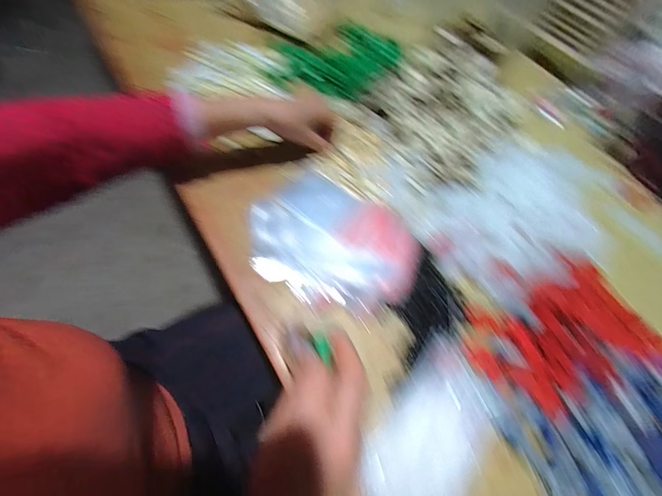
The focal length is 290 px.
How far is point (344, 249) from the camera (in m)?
0.387
